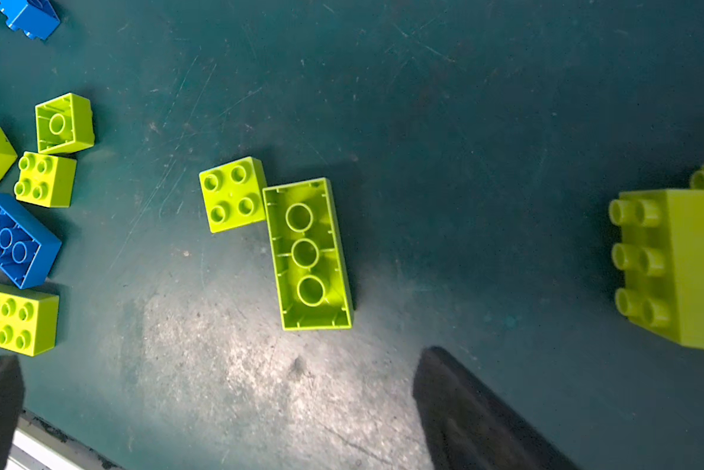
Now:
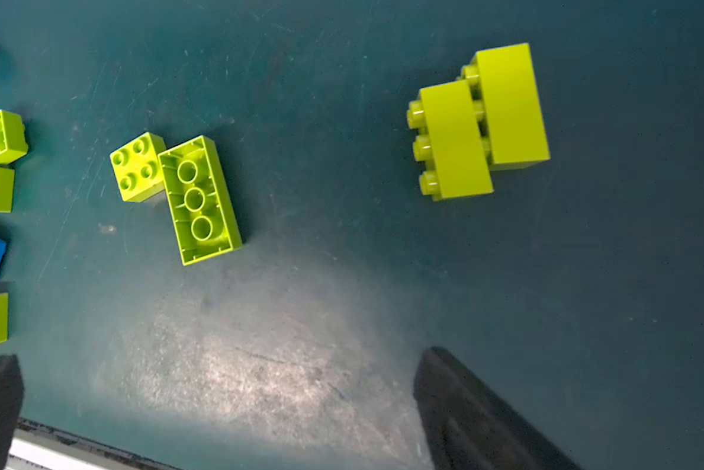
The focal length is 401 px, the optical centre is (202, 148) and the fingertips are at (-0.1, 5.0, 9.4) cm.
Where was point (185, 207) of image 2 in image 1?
[291, 258]
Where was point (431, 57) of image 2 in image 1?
[658, 134]
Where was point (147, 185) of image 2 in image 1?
[244, 221]
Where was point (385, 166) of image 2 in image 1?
[562, 261]
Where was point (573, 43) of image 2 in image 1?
out of view
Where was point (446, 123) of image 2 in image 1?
out of view
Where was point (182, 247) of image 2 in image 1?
[282, 307]
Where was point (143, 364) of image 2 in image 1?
[211, 416]
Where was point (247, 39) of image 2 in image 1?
[388, 60]
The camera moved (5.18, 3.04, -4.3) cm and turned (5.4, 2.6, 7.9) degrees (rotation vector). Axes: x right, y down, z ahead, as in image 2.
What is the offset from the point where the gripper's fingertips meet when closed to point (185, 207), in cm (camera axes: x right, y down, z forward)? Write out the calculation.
In image 1: (291, 258)
Lens distortion: small
Corrected for the turn = (291, 258) rotated by (-5.4, -2.6, -7.9) degrees = (292, 286)
Disparity in x = 292 - 185 = 107 px
Pixels from centre = 292 - 202 = 90 px
Depth = (focal length × move right - pixels from centre × move ahead) / disparity = (401 × 5.18 - 90 × (-4.3)) / 107 = (2077.18 - (-387)) / 107 = 2464.18 / 107 = 23.0 cm
Right of the camera ≈ -1.0 cm
Down from the camera ≈ 3.1 cm
From the fingertips = (right, down, depth) - fingertips = (-1.0, 3.1, 23.0) - (-0.1, 5.0, 9.4) = (-0.9, -1.9, 13.6) cm
If I closed now, would that point be between the fingertips? no
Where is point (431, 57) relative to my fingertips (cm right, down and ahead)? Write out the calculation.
In image 1: (658, 134)
Lens distortion: small
Corrected for the turn = (658, 134) rotated by (-5.4, -2.6, -7.9) degrees = (613, 113)
Disparity in x = 613 - 431 = 182 px
Pixels from centre = 613 - 202 = 411 px
Depth = (focal length × move right - pixels from centre × move ahead) / disparity = (401 × 5.18 - 411 × (-4.3)) / 182 = (2077.18 - (-1767.3)) / 182 = 3844.48 / 182 = 21.1 cm
Right of the camera ≈ 12.0 cm
Down from the camera ≈ -4.5 cm
From the fingertips = (right, down, depth) - fingertips = (12.0, -4.5, 21.1) - (-0.1, 5.0, 9.4) = (12.1, -9.5, 11.7) cm
If I closed now, would that point be between the fingertips? no
